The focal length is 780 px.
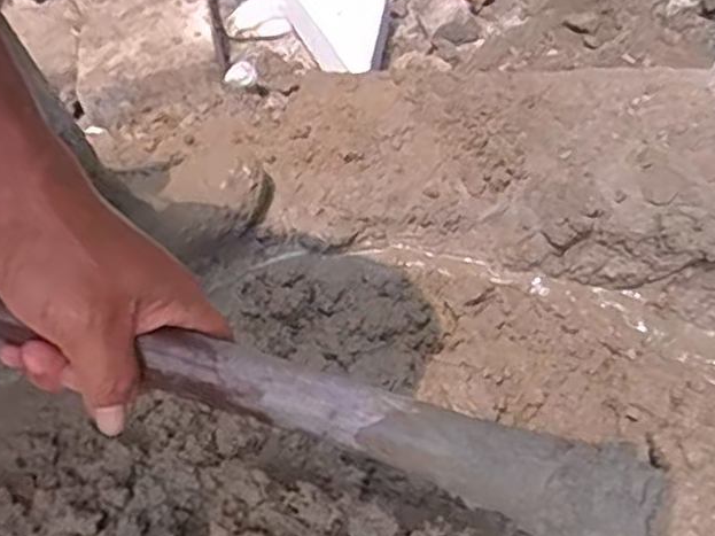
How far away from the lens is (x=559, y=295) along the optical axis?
83.0cm

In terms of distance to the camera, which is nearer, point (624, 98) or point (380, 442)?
point (380, 442)

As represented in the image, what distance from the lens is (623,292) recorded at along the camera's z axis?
0.831 metres

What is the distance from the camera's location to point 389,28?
1.313 metres

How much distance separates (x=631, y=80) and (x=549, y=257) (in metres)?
0.251

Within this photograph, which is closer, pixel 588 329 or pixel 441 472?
pixel 441 472

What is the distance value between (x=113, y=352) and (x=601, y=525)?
244 millimetres

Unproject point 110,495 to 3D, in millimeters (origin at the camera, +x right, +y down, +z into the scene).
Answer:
(-213, 198, 700)

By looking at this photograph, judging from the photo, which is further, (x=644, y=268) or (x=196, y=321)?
(x=644, y=268)

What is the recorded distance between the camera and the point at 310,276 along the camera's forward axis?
85.3 centimetres

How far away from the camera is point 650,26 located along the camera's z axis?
4.107 ft

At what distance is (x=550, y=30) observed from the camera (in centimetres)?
126.1

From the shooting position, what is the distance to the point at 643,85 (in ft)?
2.902

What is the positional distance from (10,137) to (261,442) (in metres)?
0.410

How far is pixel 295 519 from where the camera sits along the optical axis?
581 mm

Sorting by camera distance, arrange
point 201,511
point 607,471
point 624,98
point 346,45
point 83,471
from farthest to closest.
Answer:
point 346,45 → point 624,98 → point 83,471 → point 201,511 → point 607,471

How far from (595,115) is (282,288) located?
40.3 cm

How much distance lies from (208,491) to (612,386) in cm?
38.7

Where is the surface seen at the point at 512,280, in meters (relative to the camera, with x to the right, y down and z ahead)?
(0.169, 0.014, 0.833)

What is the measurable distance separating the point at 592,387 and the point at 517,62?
640 millimetres

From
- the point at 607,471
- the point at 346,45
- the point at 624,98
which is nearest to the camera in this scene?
the point at 607,471

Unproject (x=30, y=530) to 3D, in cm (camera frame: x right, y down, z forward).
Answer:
(-29.3, 23.7, 73.1)

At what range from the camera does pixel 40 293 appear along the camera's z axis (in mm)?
348
